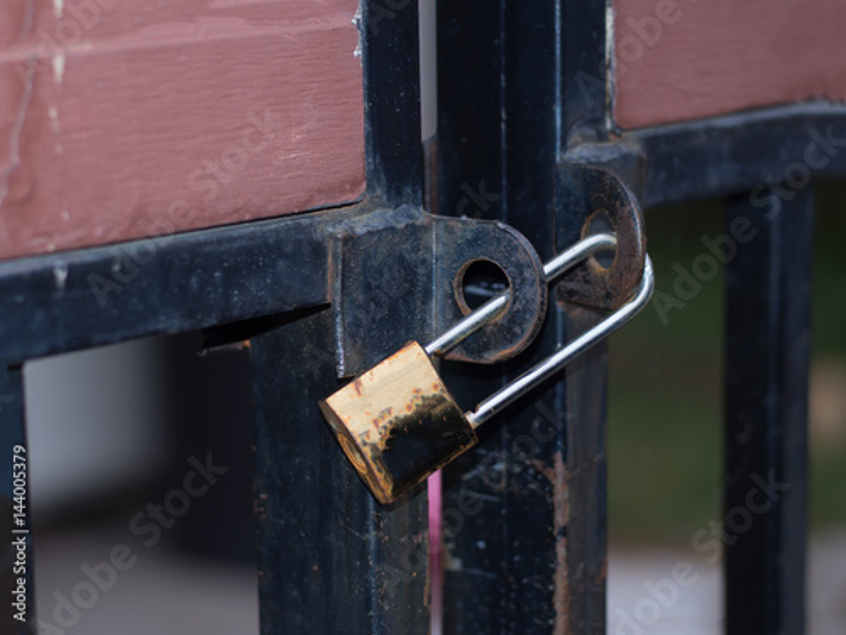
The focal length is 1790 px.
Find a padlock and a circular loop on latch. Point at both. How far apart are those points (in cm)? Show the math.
Padlock: at (425, 410), depth ≈ 60.8 cm
Circular loop on latch: at (515, 273), depth ≈ 61.6 cm
Offset in the image plane ≈ 5.6 cm
Depth offset = 61.6 − 60.8 = 0.8 cm
Total distance = √(offset in the image plane² + depth offset²) = √(5.6² + 0.8²) = 5.7 cm
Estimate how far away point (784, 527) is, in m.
0.89
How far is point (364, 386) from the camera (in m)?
0.60
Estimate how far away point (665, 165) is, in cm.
74.3
